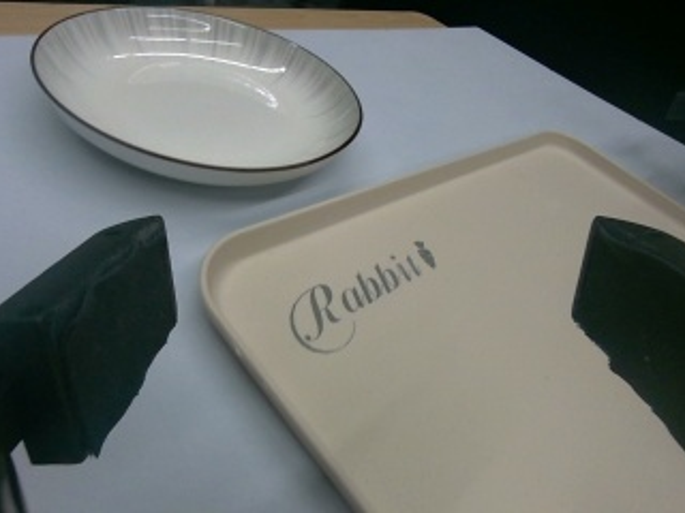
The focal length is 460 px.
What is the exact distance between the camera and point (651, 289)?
0.076 m

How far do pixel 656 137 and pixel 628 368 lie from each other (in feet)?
1.849

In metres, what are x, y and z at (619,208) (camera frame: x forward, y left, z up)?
(0.369, -0.221, 0.039)

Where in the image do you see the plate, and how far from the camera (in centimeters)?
(193, 90), 30.7 centimeters

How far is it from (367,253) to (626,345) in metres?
0.164

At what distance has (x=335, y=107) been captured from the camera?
0.303m

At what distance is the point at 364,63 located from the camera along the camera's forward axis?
1.441 ft

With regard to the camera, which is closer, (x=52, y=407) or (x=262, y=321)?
(x=52, y=407)

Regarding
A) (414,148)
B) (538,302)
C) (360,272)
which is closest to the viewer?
(360,272)

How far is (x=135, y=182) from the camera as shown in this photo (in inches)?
8.97

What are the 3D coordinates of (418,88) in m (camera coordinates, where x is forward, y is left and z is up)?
(0.430, -0.071, 0.156)

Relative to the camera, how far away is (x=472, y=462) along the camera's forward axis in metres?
0.171

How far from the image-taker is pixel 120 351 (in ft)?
0.235

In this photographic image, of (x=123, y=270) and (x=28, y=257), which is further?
(x=28, y=257)

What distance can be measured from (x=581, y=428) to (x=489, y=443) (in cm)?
4.9

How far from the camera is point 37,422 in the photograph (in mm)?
61

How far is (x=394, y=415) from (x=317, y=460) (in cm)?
3.8

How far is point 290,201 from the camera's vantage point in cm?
25.4
